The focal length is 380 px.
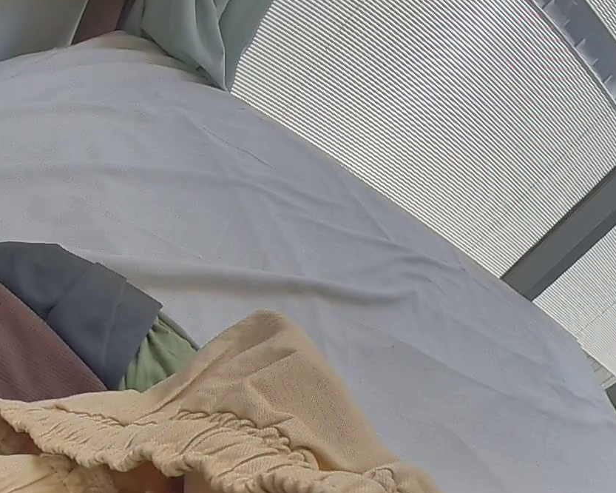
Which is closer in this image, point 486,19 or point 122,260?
point 122,260

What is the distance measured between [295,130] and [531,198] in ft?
2.807

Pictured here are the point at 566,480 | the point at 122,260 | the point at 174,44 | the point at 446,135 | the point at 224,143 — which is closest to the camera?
the point at 122,260

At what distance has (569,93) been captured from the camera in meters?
1.064

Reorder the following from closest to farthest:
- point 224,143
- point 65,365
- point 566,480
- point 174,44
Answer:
point 65,365, point 566,480, point 224,143, point 174,44

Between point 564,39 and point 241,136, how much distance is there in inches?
39.25

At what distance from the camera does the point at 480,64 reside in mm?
1051

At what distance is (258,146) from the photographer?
84.6cm

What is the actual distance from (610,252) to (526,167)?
511 millimetres

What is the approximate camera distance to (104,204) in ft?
1.428

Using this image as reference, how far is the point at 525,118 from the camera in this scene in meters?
1.125

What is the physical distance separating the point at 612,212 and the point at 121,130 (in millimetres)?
1470

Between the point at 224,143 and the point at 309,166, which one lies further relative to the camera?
the point at 309,166

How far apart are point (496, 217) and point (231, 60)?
3.295 feet

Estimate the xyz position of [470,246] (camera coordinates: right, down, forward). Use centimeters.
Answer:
(60.8, -1.6, 137.7)

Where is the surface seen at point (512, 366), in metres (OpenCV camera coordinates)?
(0.449, 0.252, 0.733)

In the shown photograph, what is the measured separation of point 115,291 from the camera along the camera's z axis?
29.9cm

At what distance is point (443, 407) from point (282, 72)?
97.5cm

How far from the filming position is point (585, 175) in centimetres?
120.4

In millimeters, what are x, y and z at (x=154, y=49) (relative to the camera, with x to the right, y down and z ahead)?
(-389, -496, 937)

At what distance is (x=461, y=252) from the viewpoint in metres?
1.189

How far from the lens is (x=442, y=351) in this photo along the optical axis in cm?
60.9

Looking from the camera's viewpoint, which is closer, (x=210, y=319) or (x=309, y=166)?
(x=210, y=319)
